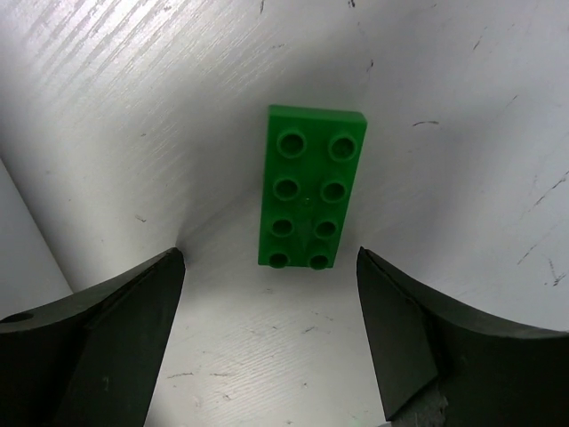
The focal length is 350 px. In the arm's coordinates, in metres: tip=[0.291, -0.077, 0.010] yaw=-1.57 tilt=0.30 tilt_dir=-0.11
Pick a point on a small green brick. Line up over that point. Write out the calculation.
Small green brick: at (313, 144)
Where the gripper would land: (270, 257)
Offset right in the image ≈ 0.014 m
Offset up in the image ≈ 0.055 m
Image right, in the arm's axes = (cos(yaw), sin(yaw)) = (cos(-1.57), sin(-1.57)) = (0.001, -1.000)
Image up, in the arm's axes = (-sin(yaw), cos(yaw)) = (1.000, 0.001)
Move = offset right * image right + offset up * image up = 0.014 * (0.001, -1.000) + 0.055 * (1.000, 0.001) = (0.055, -0.014) m
Goal = tip + move = (0.291, -0.077) + (0.055, -0.014) = (0.346, -0.091) m
Length of the move = sqrt(0.055^2 + (-0.014)^2) = 0.057 m
Lined up before the move (within 0.02 m)? 0.057 >= 0.02, so no
